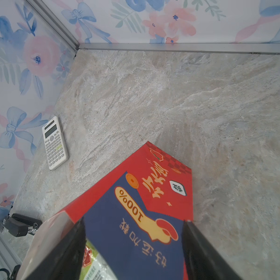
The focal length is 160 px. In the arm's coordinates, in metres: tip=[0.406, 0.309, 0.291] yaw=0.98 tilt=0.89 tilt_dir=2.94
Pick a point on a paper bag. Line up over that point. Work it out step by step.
Paper bag: pixel (140, 193)
Spot straight below the gripper: (163, 216)
Offset right in the picture: about -0.024 m
Offset up in the picture: about 0.020 m
Picture right, in the arm's axes = (cos(yaw), sin(yaw)) = (cos(0.98), sin(0.98)) = (0.557, 0.830)
Picture up, in the arm's axes = (-sin(yaw), cos(yaw)) = (-0.830, 0.557)
Move = offset right * picture right + offset up * picture up = -0.024 * (0.557, 0.830) + 0.020 * (-0.830, 0.557) = (-0.030, -0.009) m
Target = tip + move = (0.406, 0.309) + (-0.030, -0.009) = (0.376, 0.300) m
Distance to move = sqrt((-0.030)^2 + (-0.009)^2) = 0.031 m
Lined up already (within 0.02 m)? 0.031 >= 0.02, so no
